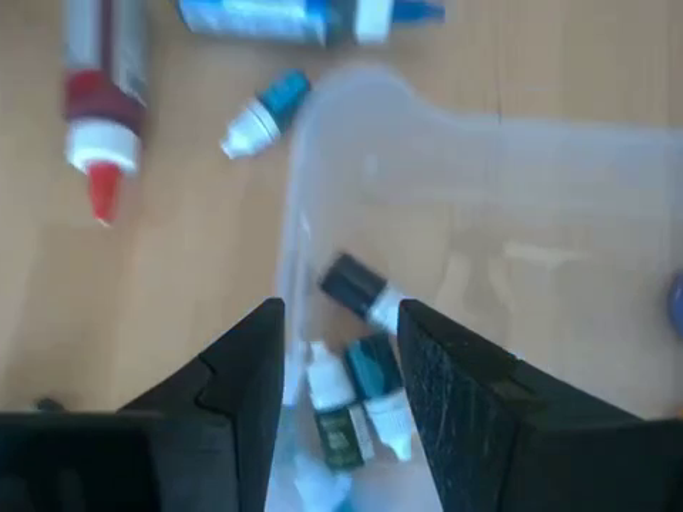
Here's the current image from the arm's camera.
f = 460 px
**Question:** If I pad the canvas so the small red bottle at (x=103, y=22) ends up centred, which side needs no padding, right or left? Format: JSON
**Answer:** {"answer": "right"}

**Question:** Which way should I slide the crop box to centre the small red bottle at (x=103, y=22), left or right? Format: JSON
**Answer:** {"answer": "left"}

